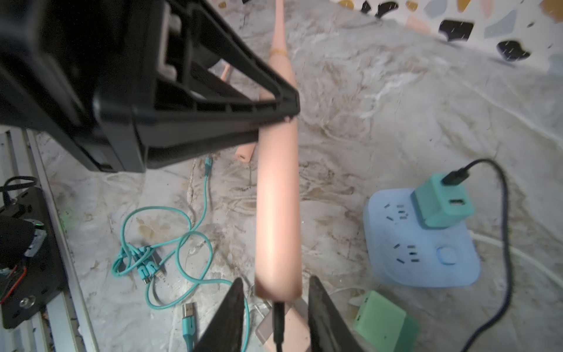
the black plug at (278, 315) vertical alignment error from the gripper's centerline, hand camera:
Down by 1.4 centimetres
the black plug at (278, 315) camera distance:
9.8 centimetres
